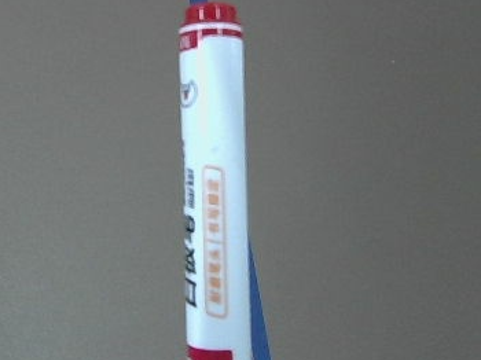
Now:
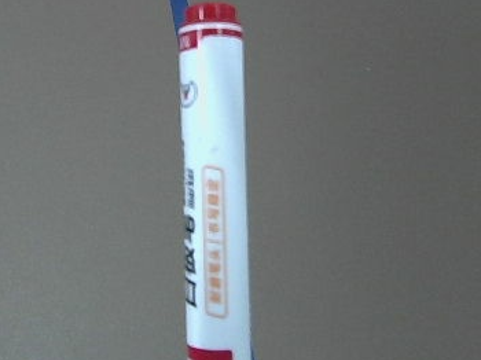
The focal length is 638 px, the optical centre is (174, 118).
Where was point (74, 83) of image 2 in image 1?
[87, 73]
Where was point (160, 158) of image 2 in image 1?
[175, 152]
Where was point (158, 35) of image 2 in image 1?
[172, 24]
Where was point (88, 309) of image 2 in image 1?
[100, 306]
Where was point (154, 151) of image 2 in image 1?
[169, 144]
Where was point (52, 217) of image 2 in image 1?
[64, 211]
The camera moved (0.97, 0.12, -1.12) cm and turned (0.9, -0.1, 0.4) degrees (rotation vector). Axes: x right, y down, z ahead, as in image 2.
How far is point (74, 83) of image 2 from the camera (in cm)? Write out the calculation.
Match in image 1: (87, 73)
Lens distortion: small
Corrected for the turn = (87, 73) rotated by (-0.9, 0.1, -0.4) degrees = (88, 84)
Parallax in x = 88 - 74 = 14 px
Pixels from centre = 88 - 174 = -86 px
Depth = (focal length * move right - pixels from centre * move ahead) / parallax = (638 * 0.97 - (-86) * (-1.12)) / 14 = (618.86 - 96.32) / 14 = 522.54 / 14 = 37.3 cm
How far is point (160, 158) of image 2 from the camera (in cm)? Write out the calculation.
Match in image 1: (175, 152)
Lens distortion: small
Corrected for the turn = (175, 152) rotated by (-0.9, 0.1, -0.4) degrees = (176, 162)
Parallax in x = 176 - 160 = 16 px
Pixels from centre = 176 - 174 = 2 px
Depth = (focal length * move right - pixels from centre * move ahead) / parallax = (638 * 0.97 - 2 * (-1.12)) / 16 = (618.86 - (-2.24)) / 16 = 621.1 / 16 = 38.8 cm
